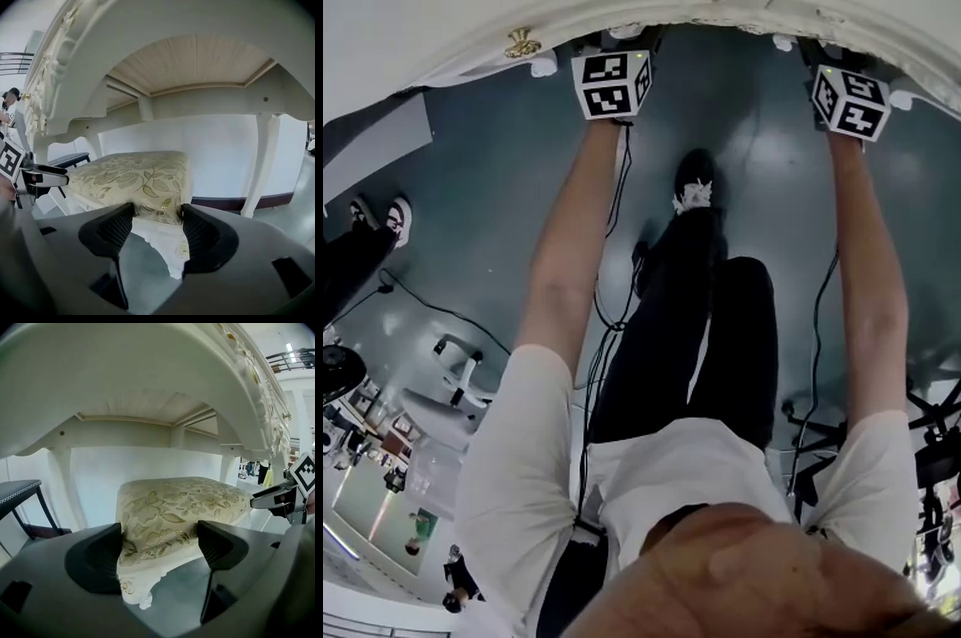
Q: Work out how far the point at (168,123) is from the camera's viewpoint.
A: About 441 millimetres
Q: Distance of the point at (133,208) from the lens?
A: About 96 millimetres
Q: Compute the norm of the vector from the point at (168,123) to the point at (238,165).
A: About 410 millimetres
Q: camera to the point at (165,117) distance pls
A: About 406 millimetres
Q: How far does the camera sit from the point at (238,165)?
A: About 375 millimetres
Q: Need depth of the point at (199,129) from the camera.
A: About 400 millimetres
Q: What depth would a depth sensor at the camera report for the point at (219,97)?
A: About 294 millimetres
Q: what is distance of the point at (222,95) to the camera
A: About 287 millimetres
